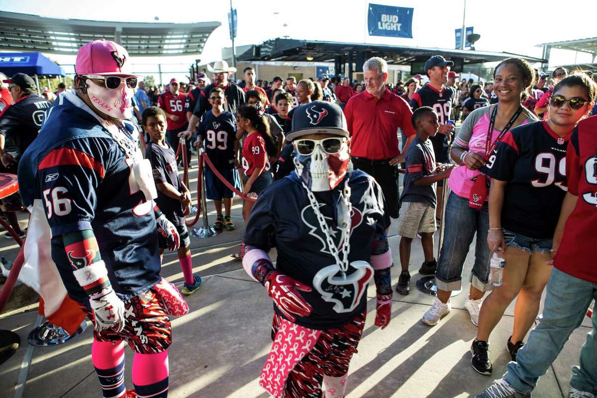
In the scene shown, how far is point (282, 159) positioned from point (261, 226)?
206 cm

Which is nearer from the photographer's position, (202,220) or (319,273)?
(319,273)

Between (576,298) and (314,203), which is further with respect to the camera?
(576,298)

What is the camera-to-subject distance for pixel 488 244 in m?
2.48

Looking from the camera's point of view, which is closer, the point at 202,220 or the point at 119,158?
the point at 119,158

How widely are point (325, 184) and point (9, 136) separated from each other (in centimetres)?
496

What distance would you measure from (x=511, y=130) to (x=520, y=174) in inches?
11.4

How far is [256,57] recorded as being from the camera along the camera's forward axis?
67.3ft

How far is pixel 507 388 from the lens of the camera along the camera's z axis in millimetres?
2303

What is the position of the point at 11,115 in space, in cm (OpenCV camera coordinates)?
(-358, -104, 468)

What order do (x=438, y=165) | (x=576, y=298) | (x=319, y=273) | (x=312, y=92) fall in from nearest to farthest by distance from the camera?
(x=319, y=273) < (x=576, y=298) < (x=438, y=165) < (x=312, y=92)

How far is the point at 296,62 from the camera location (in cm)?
2777

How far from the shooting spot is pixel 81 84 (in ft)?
6.00

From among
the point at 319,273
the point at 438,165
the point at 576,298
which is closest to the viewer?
the point at 319,273

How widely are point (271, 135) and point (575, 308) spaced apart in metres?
3.53

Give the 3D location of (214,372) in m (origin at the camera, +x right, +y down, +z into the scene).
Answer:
(-0.60, 1.24, 2.69)

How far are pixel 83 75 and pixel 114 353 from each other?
147cm

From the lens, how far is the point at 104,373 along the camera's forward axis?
208 centimetres

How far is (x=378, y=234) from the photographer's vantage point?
1.89 metres

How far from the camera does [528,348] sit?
2217mm

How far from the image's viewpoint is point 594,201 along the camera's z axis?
75.0 inches

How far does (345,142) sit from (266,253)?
640mm

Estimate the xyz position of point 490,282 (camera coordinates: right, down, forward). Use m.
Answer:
(1.36, 0.59, 2.66)
